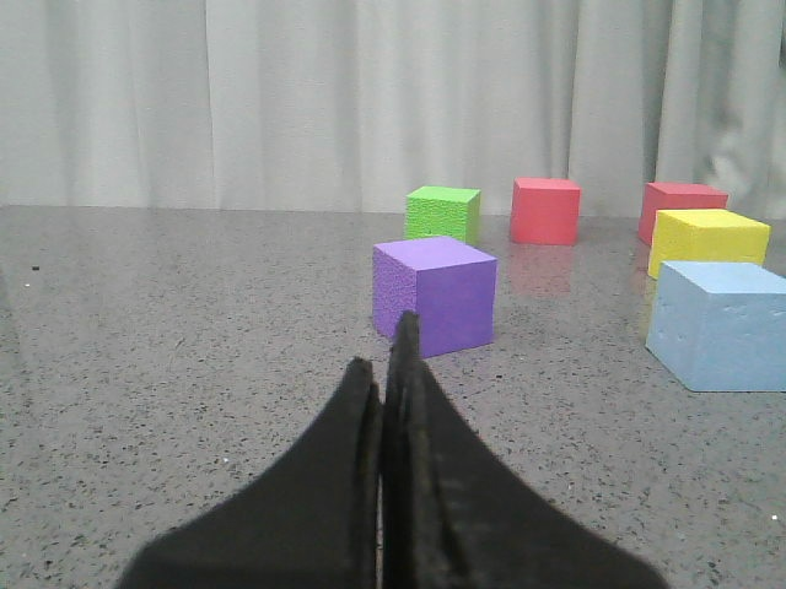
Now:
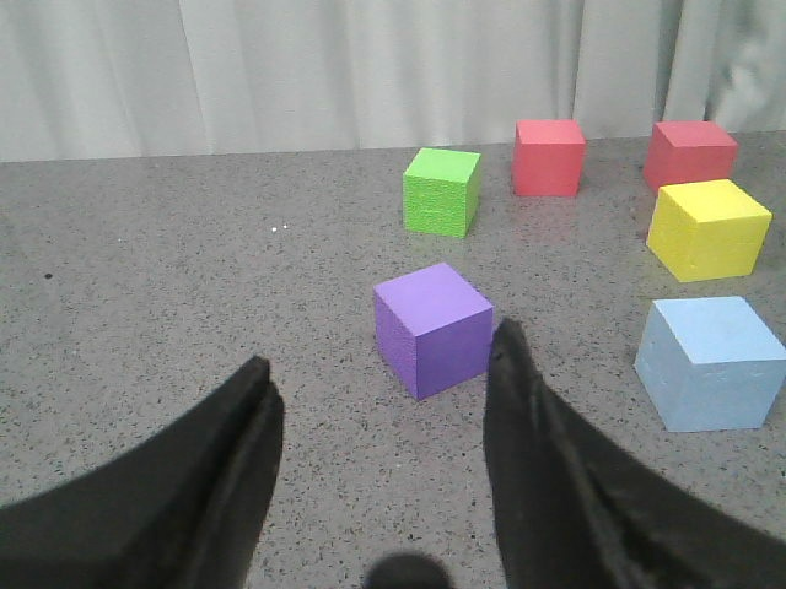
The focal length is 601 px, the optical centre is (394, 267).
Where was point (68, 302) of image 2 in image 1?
[51, 284]
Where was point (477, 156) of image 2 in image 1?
[477, 191]
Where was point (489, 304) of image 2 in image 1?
[493, 257]
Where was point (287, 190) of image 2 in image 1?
[289, 230]
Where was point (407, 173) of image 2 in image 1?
[409, 198]
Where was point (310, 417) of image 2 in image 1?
[296, 366]
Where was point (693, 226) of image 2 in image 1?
[694, 232]
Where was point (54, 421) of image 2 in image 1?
[13, 358]
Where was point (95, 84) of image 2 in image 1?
[117, 133]
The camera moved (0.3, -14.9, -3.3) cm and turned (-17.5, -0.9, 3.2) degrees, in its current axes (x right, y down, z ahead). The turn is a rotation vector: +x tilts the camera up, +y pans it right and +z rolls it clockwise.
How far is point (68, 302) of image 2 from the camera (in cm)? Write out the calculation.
In image 1: (51, 284)
Lens distortion: small
With the camera's turn undone = (51, 284) rotated by (17.5, 0.9, -3.2) degrees = (48, 117)
Parallax in y = 117 - 302 = -185 px
Pixels from centre = 117 - 267 = -150 px
Depth = (focal length * move down - pixels from centre * move ahead) / parallax = (601 * (-14.9) - (-150) * (-3.3)) / (-185) = (-8954.9 - 495) / (-185) = -9449.9 / (-185) = 51.1 cm
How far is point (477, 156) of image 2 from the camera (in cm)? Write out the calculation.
In image 1: (477, 191)
Lens distortion: small
With the camera's turn undone = (477, 191) rotated by (17.5, 0.9, -3.2) degrees = (485, -15)
Parallax in y = -15 - 156 = -171 px
Pixels from centre = -15 - 267 = -282 px
Depth = (focal length * move down - pixels from centre * move ahead) / parallax = (601 * (-14.9) - (-282) * (-3.3)) / (-171) = (-8954.9 - 930.6) / (-171) = -9885.5 / (-171) = 57.8 cm
